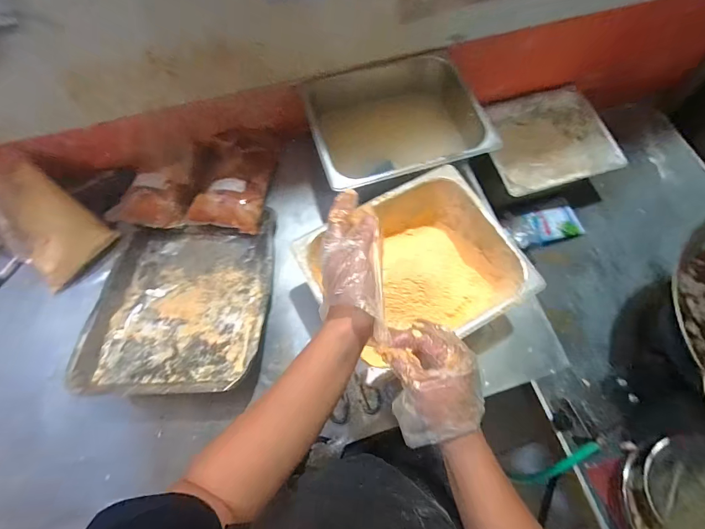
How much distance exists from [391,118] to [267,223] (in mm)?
350

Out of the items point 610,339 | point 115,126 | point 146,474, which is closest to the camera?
point 146,474

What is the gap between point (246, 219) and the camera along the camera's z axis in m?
0.71

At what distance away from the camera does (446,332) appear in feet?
1.21

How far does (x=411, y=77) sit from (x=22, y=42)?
2.111 feet

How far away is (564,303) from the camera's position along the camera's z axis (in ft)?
2.88

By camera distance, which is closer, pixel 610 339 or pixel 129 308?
pixel 129 308

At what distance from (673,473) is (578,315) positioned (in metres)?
0.35

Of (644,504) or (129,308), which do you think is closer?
(129,308)

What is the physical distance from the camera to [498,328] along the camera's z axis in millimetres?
678

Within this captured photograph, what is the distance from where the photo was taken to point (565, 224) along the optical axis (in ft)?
3.07

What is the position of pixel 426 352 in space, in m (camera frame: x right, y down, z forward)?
(0.074, 0.088, 0.350)

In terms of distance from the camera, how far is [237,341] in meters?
0.61

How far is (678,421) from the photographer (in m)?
0.72

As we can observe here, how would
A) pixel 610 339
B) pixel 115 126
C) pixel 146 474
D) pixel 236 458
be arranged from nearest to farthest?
pixel 236 458
pixel 146 474
pixel 115 126
pixel 610 339

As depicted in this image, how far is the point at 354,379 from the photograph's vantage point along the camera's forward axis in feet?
2.05

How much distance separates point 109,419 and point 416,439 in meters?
0.53

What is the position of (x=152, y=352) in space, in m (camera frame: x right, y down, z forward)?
(-0.337, 0.149, 0.592)

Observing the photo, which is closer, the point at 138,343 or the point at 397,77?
the point at 138,343

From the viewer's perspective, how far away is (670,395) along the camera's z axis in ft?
2.43

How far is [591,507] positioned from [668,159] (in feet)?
3.25

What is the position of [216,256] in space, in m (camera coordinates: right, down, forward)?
(-0.277, -0.016, 0.713)

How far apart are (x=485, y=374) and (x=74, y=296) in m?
0.79
